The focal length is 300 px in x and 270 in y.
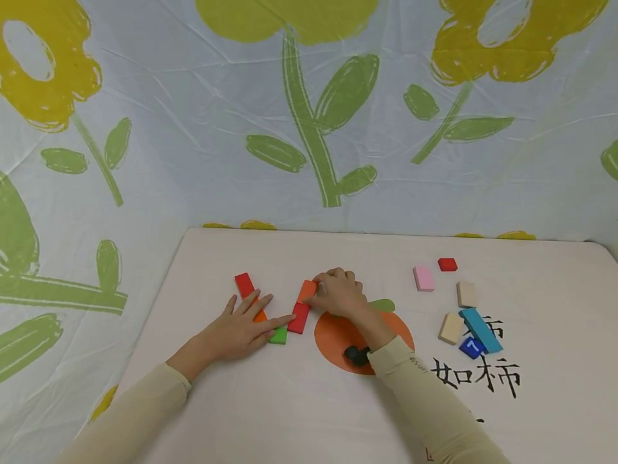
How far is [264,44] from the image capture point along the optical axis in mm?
400

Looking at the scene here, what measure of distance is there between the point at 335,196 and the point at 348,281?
0.653 feet

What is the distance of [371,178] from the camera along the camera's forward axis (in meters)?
0.591

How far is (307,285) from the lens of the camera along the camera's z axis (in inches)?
25.16

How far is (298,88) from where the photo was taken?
0.457 meters

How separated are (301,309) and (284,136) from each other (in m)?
0.367

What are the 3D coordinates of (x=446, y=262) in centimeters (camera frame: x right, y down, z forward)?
(30.2, 7.5, 67.8)

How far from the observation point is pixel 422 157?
1.815 feet

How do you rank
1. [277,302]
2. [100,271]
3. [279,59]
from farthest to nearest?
1. [277,302]
2. [100,271]
3. [279,59]

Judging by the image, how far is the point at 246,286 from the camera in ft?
2.084

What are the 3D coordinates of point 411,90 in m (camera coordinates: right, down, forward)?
(0.150, -0.230, 0.448)

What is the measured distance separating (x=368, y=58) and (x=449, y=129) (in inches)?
7.45

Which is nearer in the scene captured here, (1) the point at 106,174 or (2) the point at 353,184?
(1) the point at 106,174

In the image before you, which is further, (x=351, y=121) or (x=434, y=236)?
(x=434, y=236)

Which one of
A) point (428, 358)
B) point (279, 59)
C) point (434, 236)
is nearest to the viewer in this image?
point (279, 59)

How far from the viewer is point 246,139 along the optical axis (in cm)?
52.4

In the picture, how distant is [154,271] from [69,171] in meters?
0.289

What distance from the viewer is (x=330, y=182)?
2.003 ft

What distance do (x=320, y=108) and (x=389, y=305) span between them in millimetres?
427

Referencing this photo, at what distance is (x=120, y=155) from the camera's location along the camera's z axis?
49.0cm

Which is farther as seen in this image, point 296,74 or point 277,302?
point 277,302

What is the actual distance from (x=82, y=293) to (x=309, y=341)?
38.3cm

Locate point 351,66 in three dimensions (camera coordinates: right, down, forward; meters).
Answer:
(0.060, -0.257, 0.426)
